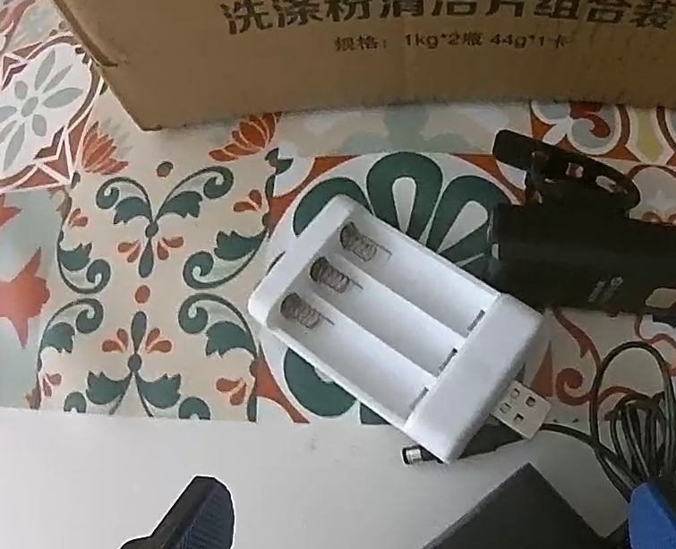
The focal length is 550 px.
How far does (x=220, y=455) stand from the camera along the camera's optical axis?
0.537ft

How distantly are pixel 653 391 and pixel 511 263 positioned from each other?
0.065 m

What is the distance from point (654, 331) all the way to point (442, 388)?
7.7 cm

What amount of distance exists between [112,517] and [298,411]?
7.6cm

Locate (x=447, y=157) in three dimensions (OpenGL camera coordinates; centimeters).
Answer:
(3.7, 4.1, -18.6)

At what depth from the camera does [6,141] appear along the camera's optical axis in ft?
0.760

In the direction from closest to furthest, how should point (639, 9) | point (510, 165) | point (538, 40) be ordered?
point (639, 9) < point (538, 40) < point (510, 165)

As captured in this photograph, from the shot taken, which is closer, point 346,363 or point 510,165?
point 346,363

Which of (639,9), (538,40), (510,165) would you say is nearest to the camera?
(639,9)

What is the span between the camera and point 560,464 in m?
0.145

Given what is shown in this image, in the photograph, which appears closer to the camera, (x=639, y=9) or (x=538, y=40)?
(x=639, y=9)

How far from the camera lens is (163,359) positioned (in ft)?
0.584

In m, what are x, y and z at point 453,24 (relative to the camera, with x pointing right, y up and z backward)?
(0.031, 0.075, -0.150)

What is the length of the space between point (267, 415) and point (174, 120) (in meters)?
0.115

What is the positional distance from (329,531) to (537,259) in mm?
99

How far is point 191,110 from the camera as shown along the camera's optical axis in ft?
0.636

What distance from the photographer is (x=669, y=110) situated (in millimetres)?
181

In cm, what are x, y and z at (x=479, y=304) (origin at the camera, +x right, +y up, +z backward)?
(4.0, -0.8, -15.2)

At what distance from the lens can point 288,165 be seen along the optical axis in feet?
0.642

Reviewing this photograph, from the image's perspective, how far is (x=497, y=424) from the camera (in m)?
0.142

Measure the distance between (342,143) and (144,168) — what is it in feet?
0.259

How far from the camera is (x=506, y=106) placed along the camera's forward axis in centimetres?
19.0

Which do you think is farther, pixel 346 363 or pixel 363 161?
pixel 363 161
